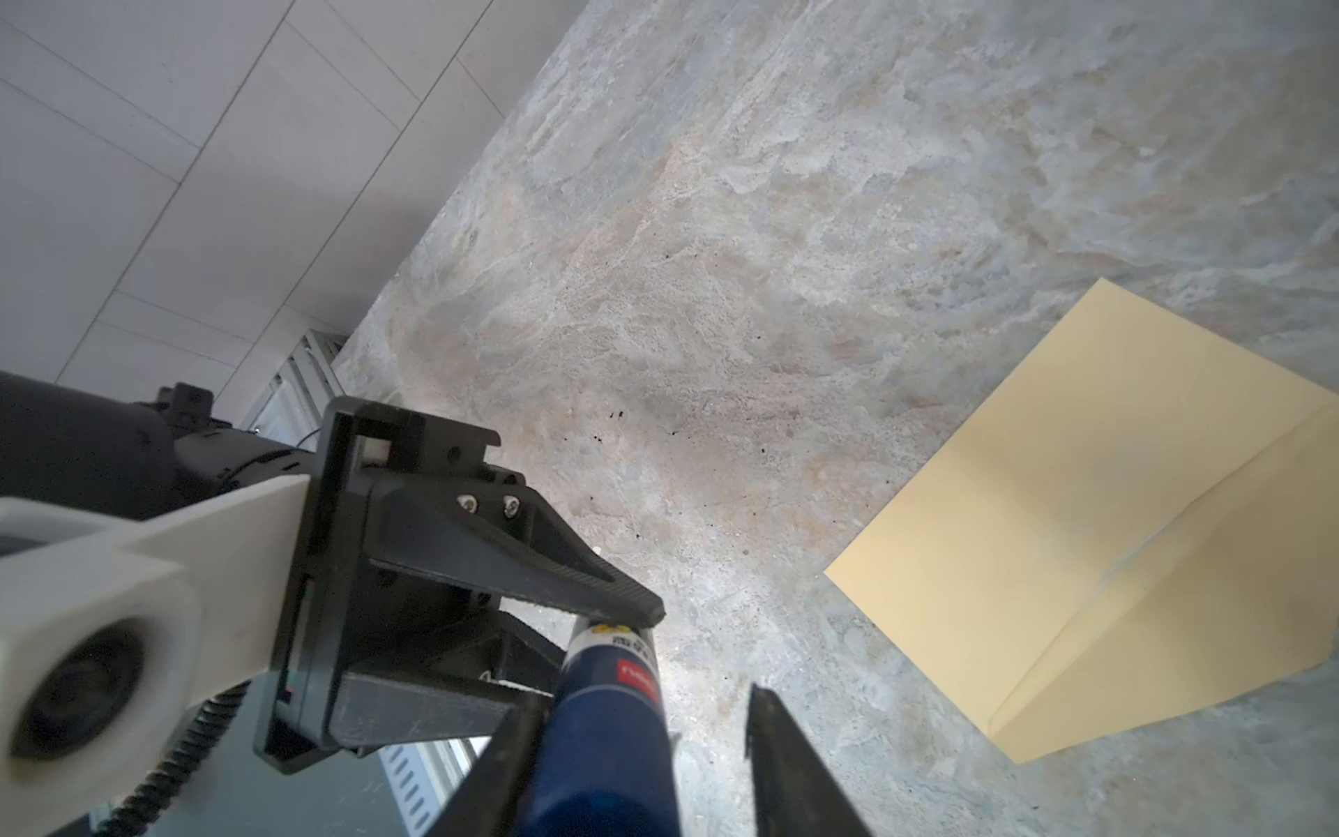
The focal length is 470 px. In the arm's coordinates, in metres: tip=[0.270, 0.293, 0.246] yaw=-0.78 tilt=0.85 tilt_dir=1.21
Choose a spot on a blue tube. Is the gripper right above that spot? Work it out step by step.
Blue tube: at (602, 782)
Spot straight below the gripper: (639, 720)
Gap right in the picture ~ 0.006 m (as if seen from straight overhead; perspective puts the point's pixel left of the landing spot)
Gap up in the picture ~ -0.002 m
Picture right, in the arm's axes = (cos(yaw), sin(yaw)) = (cos(-0.78), sin(-0.78)) = (0.711, -0.703)
Picture up, in the arm's axes = (-sin(yaw), cos(yaw)) = (0.703, 0.711)
Move = gap right * picture right + gap up * picture up = 0.006 * (0.711, -0.703) + (-0.002) * (0.703, 0.711) = (0.003, -0.006) m
Target = tip + move = (0.270, 0.293) + (0.003, -0.006) = (0.273, 0.287) m
Length of the move = sqrt(0.003**2 + (-0.006)**2) = 0.007 m
Lined up (within 0.02 m)? 0.007 < 0.02, so yes
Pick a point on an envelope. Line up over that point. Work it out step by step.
Envelope: at (1095, 570)
Spot straight below the gripper: (639, 720)
Gap right in the picture ~ 0.154 m
Gap up in the picture ~ 0.035 m
Picture right, in the arm's axes = (cos(yaw), sin(yaw)) = (cos(-0.78), sin(-0.78)) = (0.711, -0.703)
Picture up, in the arm's axes = (-sin(yaw), cos(yaw)) = (0.703, 0.711)
Move = gap right * picture right + gap up * picture up = 0.154 * (0.711, -0.703) + 0.035 * (0.703, 0.711) = (0.134, -0.083) m
Target = tip + move = (0.270, 0.293) + (0.134, -0.083) = (0.404, 0.210) m
Length of the move = sqrt(0.134**2 + (-0.083)**2) = 0.158 m
Already lined up (within 0.02 m)? 0.158 >= 0.02, so no
